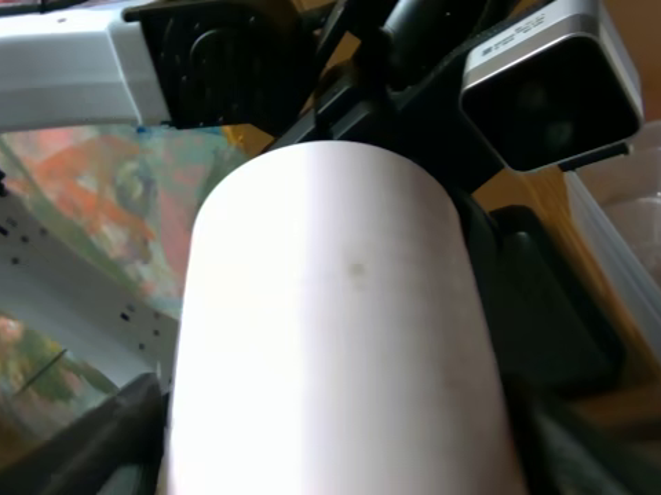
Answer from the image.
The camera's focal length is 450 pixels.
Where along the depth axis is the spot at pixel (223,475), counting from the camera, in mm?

61 mm

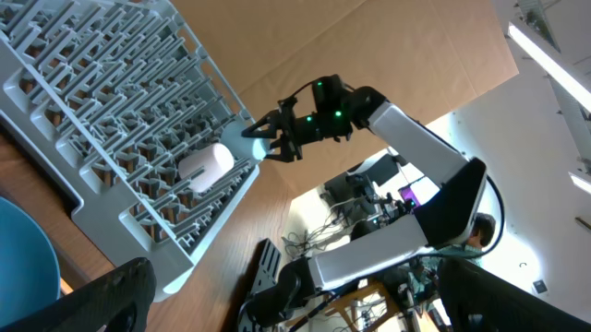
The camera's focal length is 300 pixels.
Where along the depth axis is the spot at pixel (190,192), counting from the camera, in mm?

573 mm

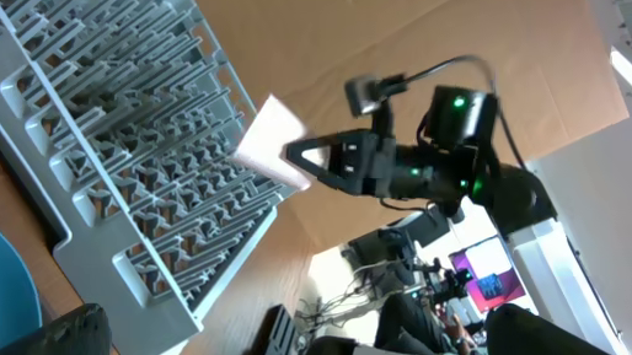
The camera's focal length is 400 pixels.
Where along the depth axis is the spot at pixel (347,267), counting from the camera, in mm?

3588 mm

